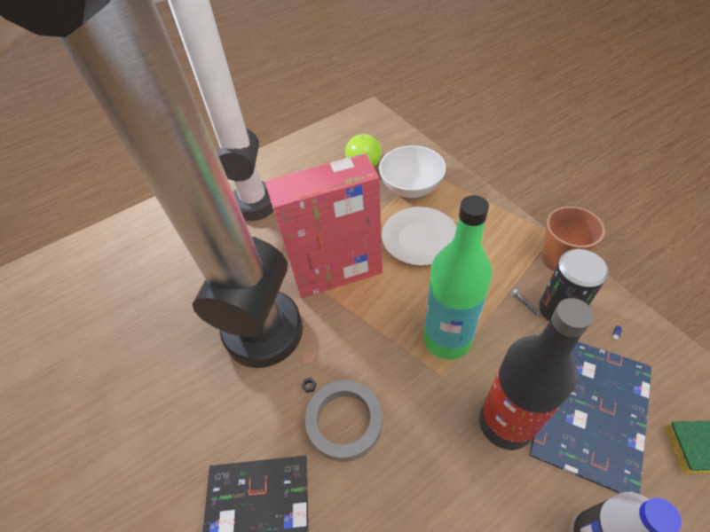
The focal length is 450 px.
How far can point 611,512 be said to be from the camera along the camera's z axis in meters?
0.455

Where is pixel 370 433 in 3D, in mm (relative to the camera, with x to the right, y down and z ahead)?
(21, 229, 618)

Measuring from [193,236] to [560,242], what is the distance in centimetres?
54.8

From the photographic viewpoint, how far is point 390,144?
1.018 m

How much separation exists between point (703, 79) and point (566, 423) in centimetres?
231.3

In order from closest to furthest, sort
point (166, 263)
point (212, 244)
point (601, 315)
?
point (212, 244) < point (601, 315) < point (166, 263)

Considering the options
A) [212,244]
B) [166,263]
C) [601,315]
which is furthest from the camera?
[166,263]

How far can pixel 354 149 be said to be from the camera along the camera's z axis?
92.3cm

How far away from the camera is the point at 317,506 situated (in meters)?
0.590

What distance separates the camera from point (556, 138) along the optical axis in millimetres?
1956

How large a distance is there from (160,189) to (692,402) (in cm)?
74.4

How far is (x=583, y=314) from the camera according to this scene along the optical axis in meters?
0.396

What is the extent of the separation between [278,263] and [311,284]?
0.436 feet

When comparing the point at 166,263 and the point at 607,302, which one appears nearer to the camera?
the point at 607,302

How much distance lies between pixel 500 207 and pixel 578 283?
29.0 cm

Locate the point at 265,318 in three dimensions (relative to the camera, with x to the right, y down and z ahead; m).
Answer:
(-0.122, 0.072, 0.620)

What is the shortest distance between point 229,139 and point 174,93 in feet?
1.287

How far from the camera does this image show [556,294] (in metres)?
0.672

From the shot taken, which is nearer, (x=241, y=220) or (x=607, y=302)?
(x=241, y=220)

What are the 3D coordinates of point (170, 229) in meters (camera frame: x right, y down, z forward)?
(-0.370, -0.074, 0.908)

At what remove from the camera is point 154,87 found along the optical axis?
366 millimetres

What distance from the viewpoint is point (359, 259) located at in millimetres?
752
